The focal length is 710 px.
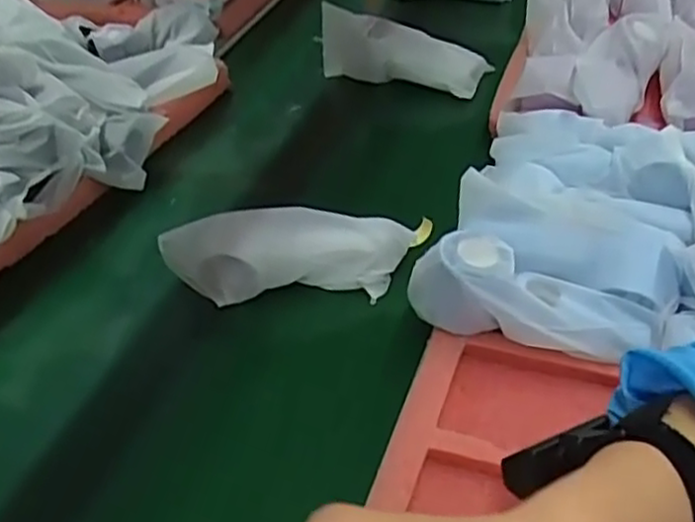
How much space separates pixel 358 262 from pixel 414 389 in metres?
0.136

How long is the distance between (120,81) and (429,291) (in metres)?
0.408

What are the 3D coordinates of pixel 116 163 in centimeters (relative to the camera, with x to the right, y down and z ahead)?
(-22.1, -9.3, 69.7)

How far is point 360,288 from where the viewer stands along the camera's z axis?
582mm

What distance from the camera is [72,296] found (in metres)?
0.720

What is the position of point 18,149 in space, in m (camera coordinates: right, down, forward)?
(-0.277, -0.094, 0.619)

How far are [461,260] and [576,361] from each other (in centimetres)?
10.4

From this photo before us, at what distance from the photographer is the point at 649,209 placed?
0.539 m

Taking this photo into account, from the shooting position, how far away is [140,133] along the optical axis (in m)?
0.727

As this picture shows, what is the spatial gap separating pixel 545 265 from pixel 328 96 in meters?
0.459

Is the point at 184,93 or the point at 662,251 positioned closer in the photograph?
the point at 662,251

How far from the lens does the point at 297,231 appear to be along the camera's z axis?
0.576 m

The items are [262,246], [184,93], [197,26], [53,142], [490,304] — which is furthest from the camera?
[197,26]

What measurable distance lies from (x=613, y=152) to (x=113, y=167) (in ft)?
1.509

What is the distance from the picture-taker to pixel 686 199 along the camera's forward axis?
1.744 ft

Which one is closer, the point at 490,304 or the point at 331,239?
the point at 490,304

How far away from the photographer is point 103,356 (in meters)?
0.760

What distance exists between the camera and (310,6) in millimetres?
1071

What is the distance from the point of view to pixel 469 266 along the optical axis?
1.547ft

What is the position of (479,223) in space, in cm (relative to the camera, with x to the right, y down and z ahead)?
(10.2, -2.8, 54.1)

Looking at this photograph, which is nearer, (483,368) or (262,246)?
(483,368)

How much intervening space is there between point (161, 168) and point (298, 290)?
271mm

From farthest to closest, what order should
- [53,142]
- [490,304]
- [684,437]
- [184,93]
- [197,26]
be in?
[197,26]
[184,93]
[53,142]
[490,304]
[684,437]
